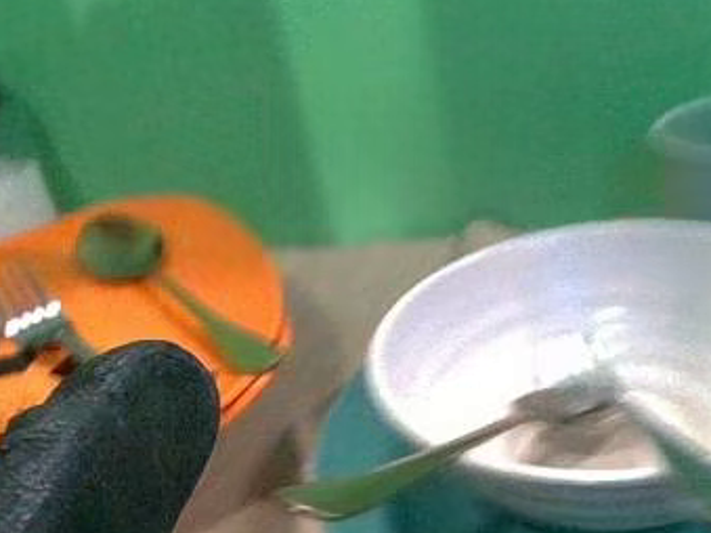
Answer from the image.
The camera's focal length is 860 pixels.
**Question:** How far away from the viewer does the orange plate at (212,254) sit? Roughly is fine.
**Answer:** 41 cm

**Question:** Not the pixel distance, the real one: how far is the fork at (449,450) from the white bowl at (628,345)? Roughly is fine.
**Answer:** 14 cm

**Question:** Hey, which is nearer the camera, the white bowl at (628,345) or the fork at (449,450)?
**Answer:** the fork

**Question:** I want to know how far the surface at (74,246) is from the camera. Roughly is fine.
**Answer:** 45 cm

